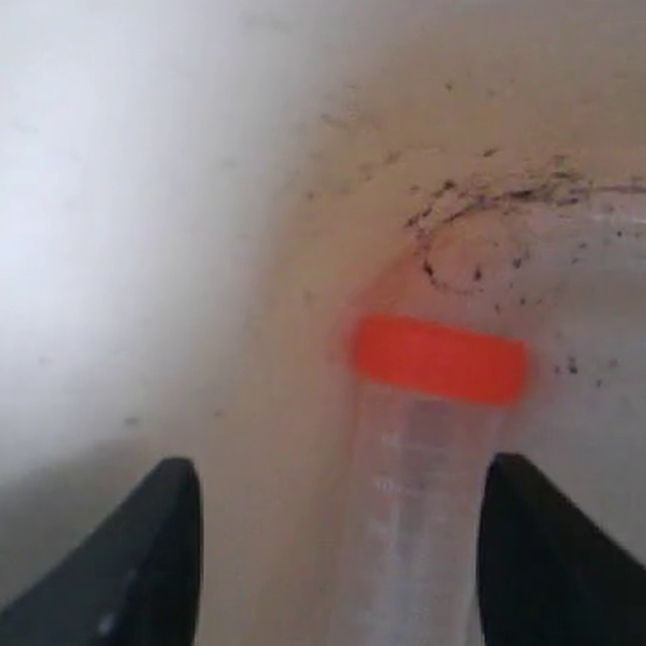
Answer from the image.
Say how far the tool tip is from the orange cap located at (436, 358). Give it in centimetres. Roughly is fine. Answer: 5
